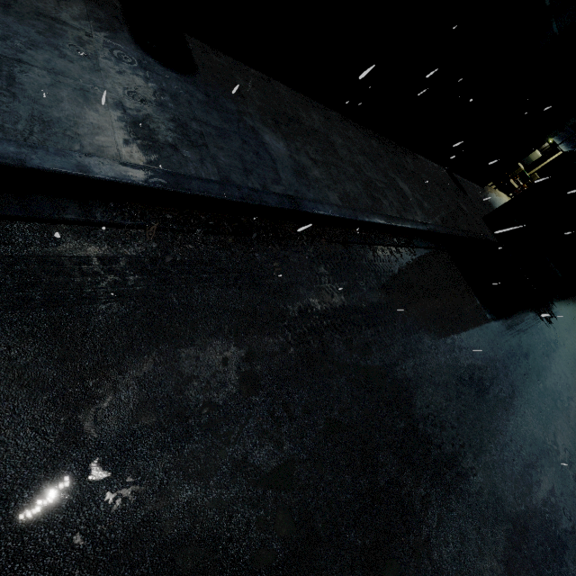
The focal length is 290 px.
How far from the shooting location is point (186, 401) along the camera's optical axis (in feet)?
8.68

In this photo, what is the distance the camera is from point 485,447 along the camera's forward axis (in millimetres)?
4879

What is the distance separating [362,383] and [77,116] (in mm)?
4767

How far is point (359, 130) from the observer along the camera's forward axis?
9.09 m

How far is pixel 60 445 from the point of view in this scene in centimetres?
205

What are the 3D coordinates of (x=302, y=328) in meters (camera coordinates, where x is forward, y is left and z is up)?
(3.90, -0.20, -0.55)

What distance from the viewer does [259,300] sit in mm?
3729

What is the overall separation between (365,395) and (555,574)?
4.04 meters

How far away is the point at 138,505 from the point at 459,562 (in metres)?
3.80

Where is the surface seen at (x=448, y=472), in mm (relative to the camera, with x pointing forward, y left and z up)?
(4094, -2284, -2616)

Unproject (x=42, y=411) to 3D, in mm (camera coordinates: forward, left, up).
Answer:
(2080, 1771, -894)

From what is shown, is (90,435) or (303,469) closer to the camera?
(90,435)

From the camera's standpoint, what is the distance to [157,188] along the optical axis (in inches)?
132

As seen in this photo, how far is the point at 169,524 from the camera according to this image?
2.16 m

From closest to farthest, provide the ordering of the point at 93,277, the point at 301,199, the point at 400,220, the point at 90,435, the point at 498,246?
the point at 90,435 < the point at 93,277 < the point at 301,199 < the point at 400,220 < the point at 498,246

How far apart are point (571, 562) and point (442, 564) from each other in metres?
3.33

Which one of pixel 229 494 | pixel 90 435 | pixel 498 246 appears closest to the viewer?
pixel 90 435

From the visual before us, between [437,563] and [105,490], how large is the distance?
11.9 ft

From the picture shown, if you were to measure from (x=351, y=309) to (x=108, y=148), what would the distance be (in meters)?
3.90

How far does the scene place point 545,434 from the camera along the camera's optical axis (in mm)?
6391

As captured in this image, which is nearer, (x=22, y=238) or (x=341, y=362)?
(x=22, y=238)

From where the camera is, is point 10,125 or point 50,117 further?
point 50,117

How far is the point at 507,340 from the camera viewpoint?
7.92 metres
